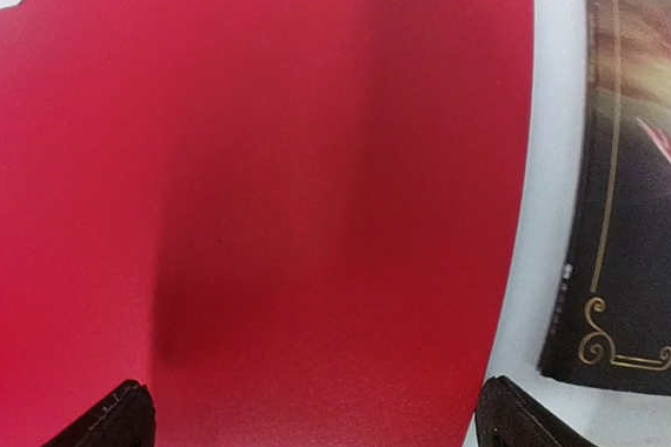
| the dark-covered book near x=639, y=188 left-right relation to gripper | right |
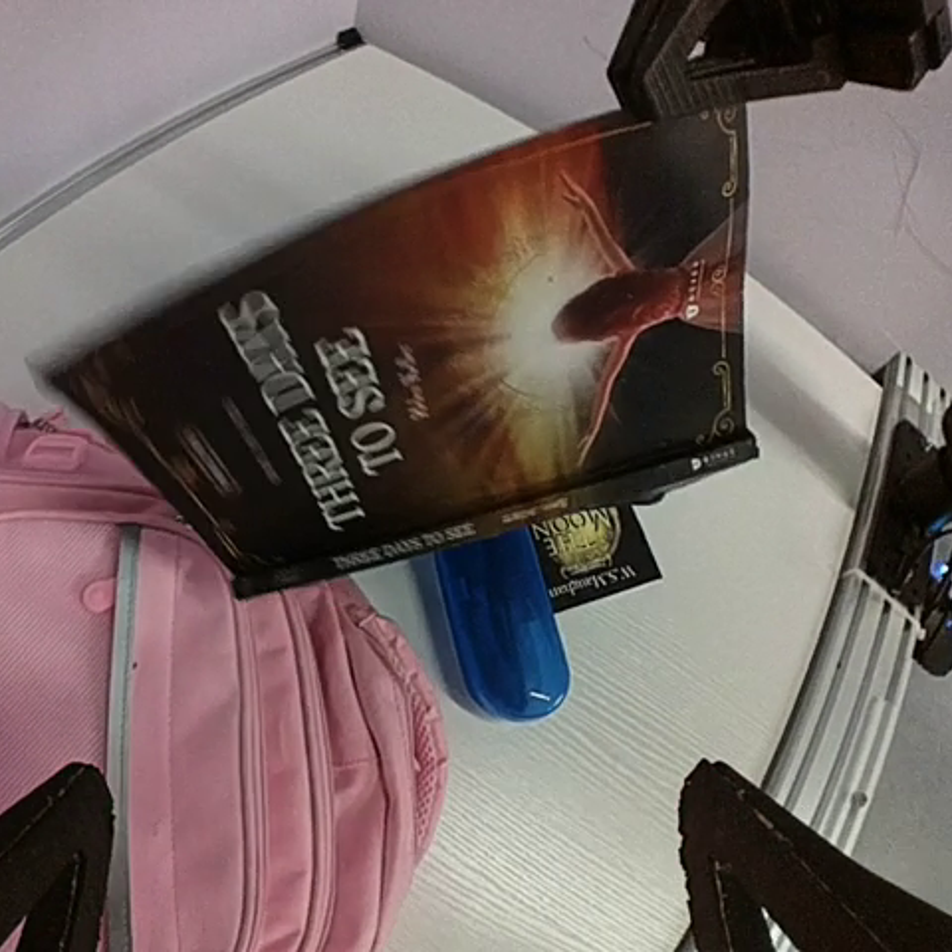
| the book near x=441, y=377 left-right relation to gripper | right |
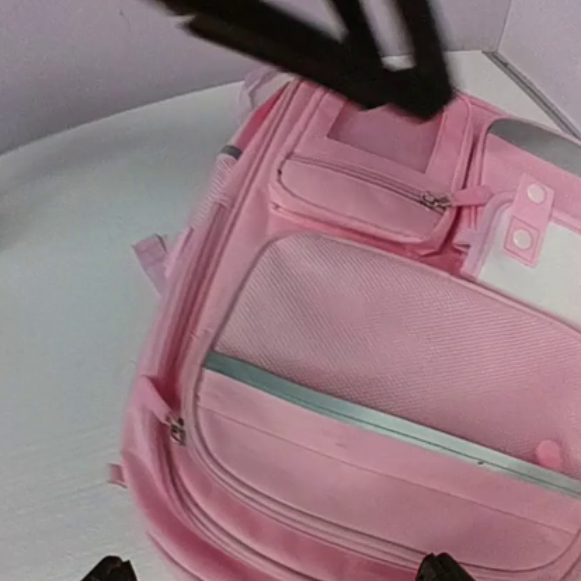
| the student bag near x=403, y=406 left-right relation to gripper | right |
